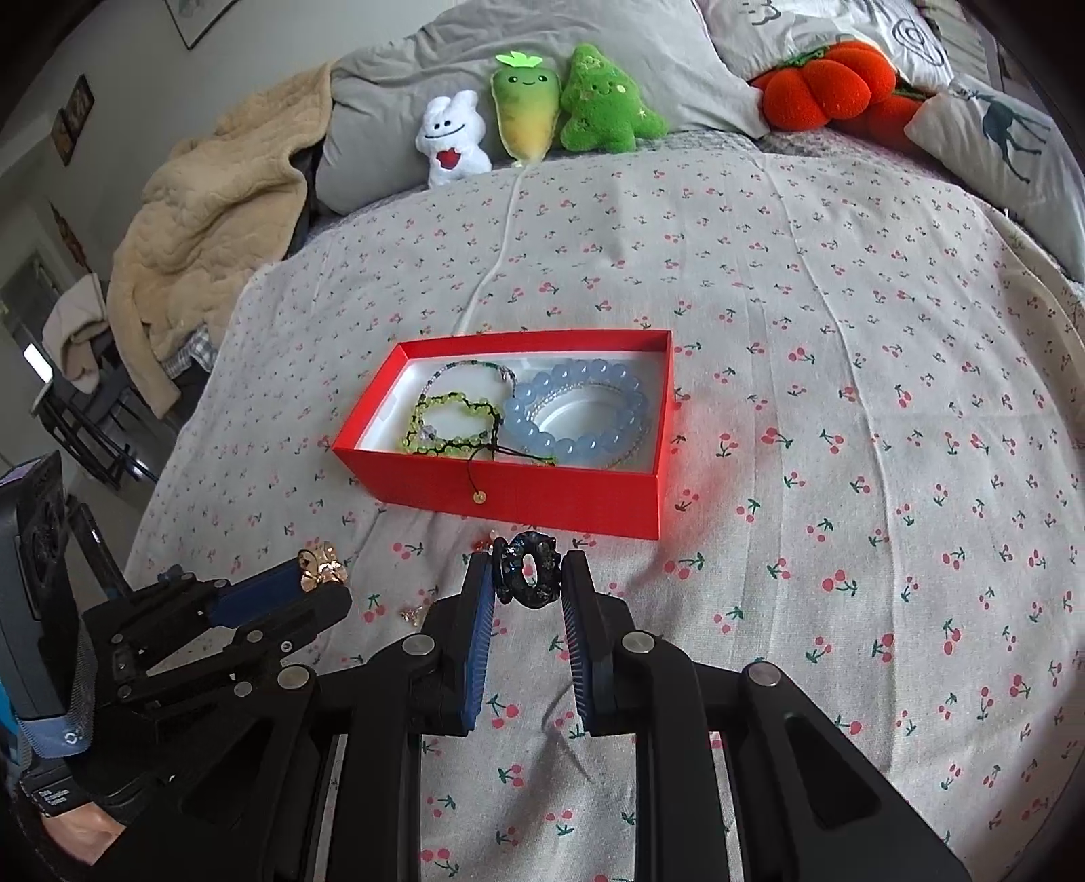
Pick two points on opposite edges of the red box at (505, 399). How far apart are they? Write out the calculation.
Real size ~ 11.0 cm
Edges: (493, 520), (513, 333)
Apparent size = sqrt((513 - 493)**2 + (520 - 333)**2) = 188 px
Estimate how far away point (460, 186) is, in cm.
47.4
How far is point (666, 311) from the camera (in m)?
0.280
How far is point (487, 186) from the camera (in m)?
0.449
